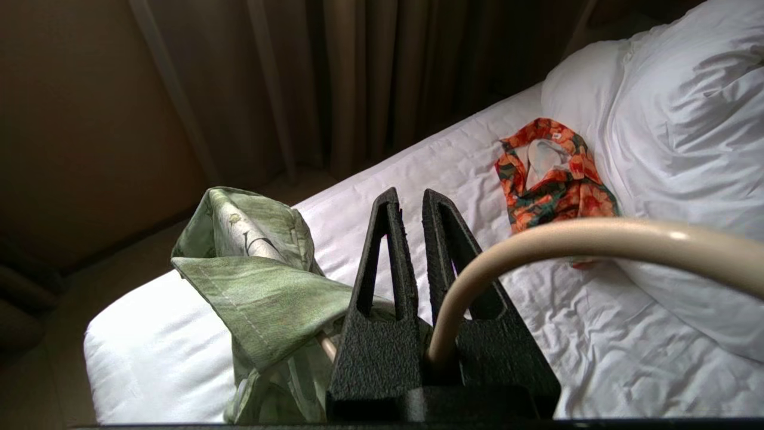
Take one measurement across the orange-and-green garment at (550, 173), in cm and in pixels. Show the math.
Physical size ≈ 23.1 cm
Opposite edges: (501, 186), (594, 162)
Size in the image = √((594 − 501)² + (186 − 162)²) = 96 px
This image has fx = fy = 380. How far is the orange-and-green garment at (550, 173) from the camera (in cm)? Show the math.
Distance from the camera = focal length × physical size / size in the image = 380 × 23.1 / 96 = 91.4 cm
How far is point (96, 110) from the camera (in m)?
1.30
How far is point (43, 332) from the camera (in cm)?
130.9
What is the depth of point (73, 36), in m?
1.14
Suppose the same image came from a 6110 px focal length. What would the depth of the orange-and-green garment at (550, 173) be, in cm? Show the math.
Distance from the camera = focal length × physical size / size in the image = 6110 × 23.1 / 96 = 1470.2 cm
